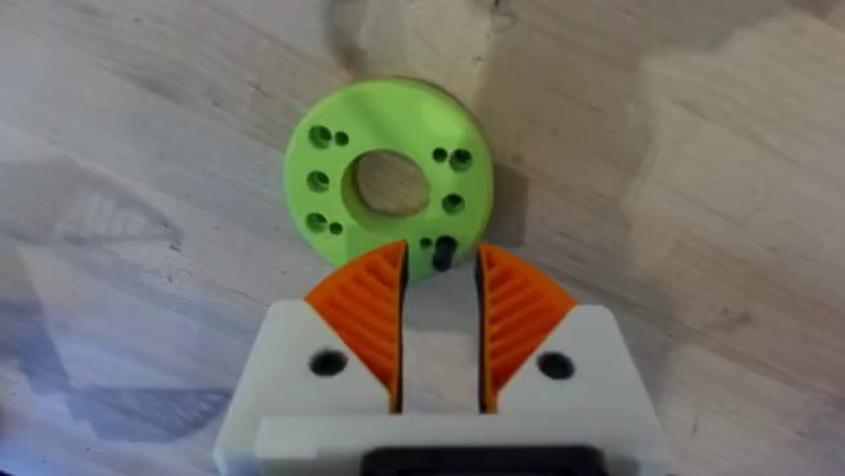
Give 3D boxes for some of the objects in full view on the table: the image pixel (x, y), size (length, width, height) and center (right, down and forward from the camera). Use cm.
green plastic ring: [415, 119], [8.5, 8.1, 2.1], [-1.4, -2.7, 20.8] cm

